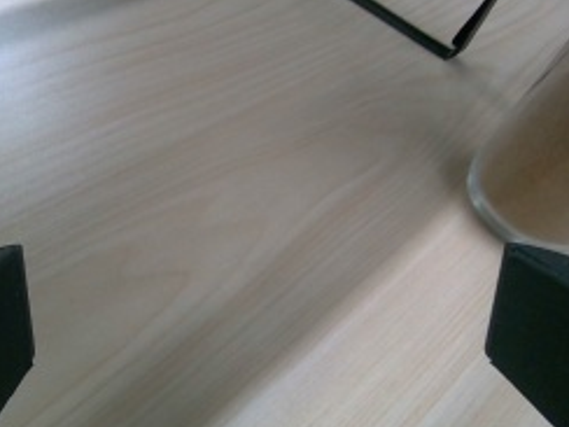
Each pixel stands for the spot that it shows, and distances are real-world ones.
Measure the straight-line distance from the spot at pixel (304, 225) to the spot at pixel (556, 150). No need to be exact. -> ~77 millimeters.
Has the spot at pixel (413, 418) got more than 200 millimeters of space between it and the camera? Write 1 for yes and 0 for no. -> 0
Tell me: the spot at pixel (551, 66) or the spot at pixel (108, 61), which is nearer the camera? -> The spot at pixel (551, 66).
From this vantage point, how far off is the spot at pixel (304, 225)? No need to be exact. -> ~177 millimeters.
